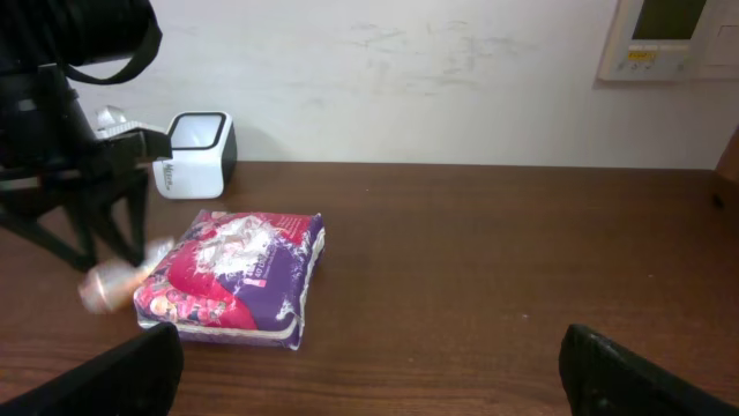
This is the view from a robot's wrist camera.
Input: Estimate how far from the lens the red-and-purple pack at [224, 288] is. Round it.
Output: 27 cm.
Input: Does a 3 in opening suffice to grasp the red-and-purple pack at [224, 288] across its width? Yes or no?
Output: No.
